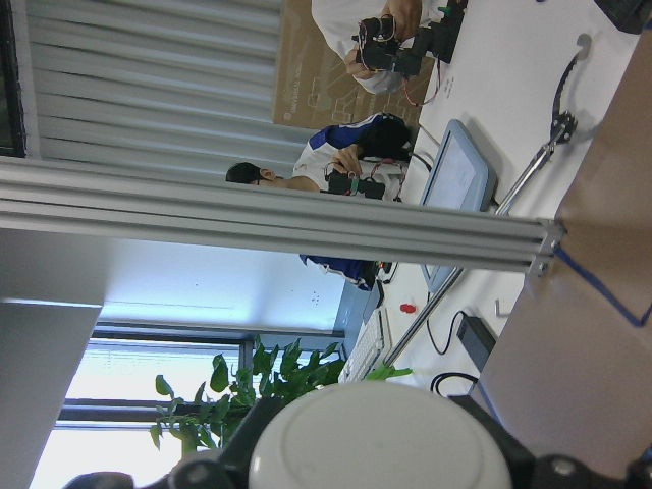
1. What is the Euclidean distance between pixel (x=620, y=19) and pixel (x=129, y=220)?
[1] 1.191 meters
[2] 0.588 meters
2
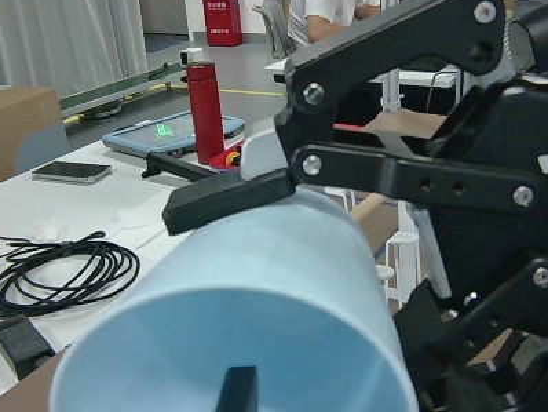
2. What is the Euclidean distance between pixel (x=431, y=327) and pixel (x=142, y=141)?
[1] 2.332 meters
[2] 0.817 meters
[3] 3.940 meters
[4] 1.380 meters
4
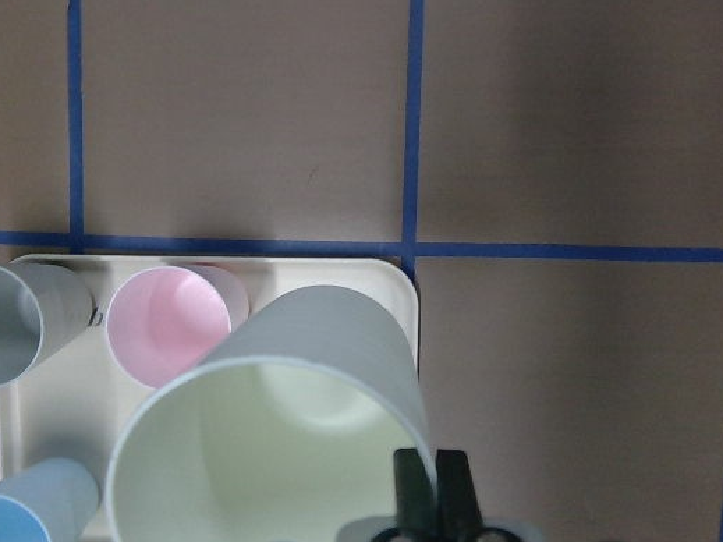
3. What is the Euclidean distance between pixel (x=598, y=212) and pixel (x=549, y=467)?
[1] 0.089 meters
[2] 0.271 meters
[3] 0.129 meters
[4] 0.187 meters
4
